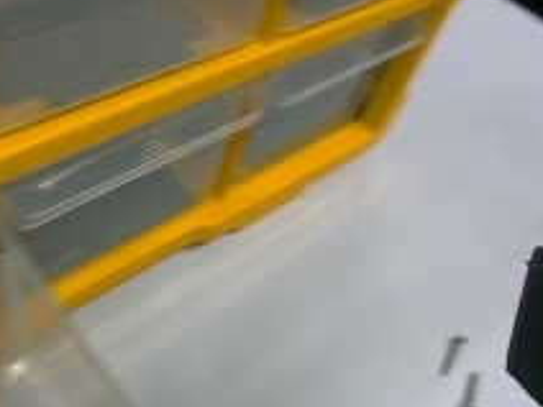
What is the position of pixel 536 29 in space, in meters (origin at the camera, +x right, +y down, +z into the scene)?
(0.235, -0.155, 0.550)

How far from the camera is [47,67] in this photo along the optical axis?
0.154 m

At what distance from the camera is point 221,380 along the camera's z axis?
0.252 metres

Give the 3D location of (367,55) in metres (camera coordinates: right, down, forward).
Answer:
(0.044, -0.069, 0.274)

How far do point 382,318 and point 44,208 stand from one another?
193 millimetres

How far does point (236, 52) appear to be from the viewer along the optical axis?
213mm

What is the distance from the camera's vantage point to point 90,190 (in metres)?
0.185

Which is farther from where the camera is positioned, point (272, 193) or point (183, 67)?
point (272, 193)

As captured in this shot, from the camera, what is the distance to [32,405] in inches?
8.57

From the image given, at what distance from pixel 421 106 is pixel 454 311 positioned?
0.171m

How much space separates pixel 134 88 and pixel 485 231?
0.258 metres

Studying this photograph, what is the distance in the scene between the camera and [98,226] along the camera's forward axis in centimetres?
22.6

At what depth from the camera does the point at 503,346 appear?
312mm

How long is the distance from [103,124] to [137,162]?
0.021 metres

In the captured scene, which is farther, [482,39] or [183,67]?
[482,39]

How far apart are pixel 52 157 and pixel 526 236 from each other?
307 mm

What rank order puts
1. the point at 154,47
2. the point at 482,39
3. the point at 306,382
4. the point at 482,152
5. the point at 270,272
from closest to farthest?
the point at 154,47 → the point at 306,382 → the point at 270,272 → the point at 482,152 → the point at 482,39

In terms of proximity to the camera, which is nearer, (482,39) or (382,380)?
(382,380)

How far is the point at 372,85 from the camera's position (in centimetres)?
34.1

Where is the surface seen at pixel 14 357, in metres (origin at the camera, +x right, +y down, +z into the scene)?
(-0.109, 0.065, 0.218)

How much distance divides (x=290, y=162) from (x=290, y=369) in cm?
11.7

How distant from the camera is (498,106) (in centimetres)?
45.6

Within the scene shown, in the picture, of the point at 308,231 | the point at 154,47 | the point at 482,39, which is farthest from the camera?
the point at 482,39
